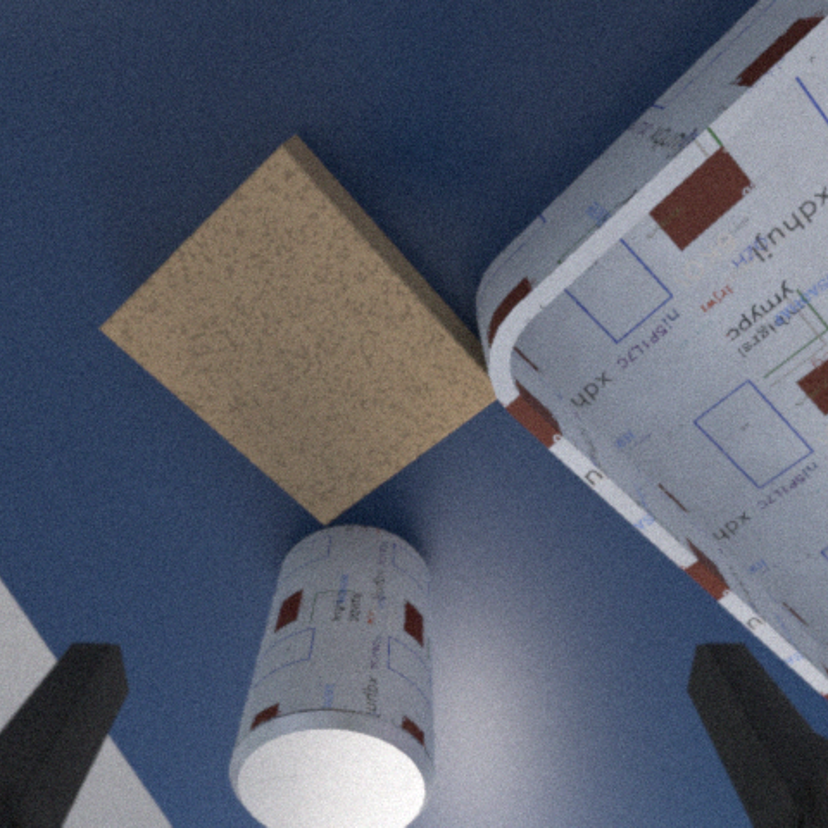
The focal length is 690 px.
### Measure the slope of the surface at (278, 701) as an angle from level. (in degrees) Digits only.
90

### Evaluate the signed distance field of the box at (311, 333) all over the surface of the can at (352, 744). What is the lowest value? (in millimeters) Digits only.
20

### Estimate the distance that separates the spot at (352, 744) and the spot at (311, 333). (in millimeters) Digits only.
142

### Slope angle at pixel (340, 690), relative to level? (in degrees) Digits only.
90

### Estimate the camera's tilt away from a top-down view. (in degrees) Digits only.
28

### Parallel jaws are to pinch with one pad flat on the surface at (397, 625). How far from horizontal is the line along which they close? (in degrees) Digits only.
0

